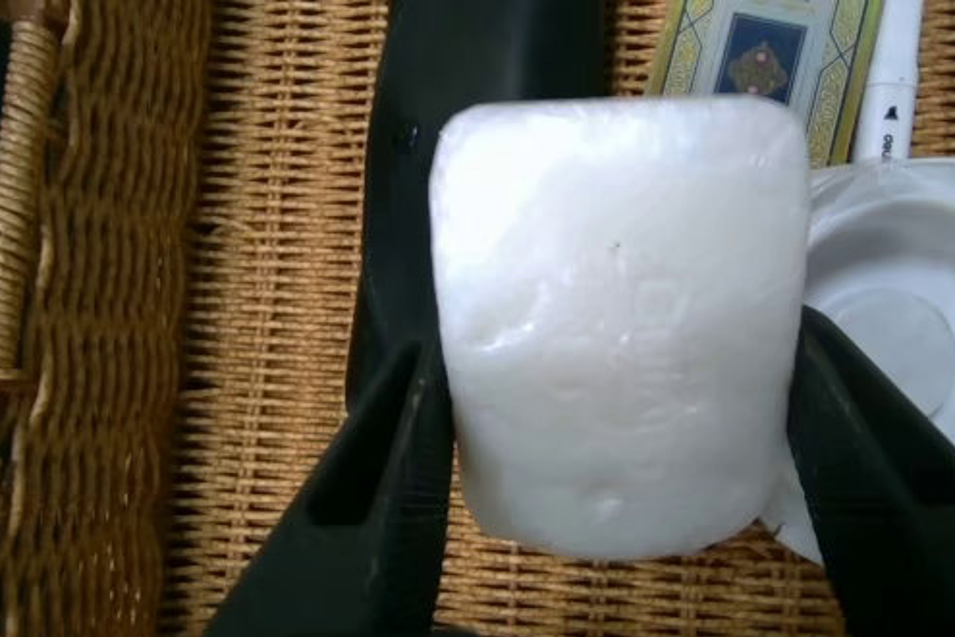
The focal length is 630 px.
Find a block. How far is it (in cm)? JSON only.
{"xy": [620, 331], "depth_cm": 9.8}
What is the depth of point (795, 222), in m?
0.098
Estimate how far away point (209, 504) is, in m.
0.205
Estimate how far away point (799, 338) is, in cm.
10.8
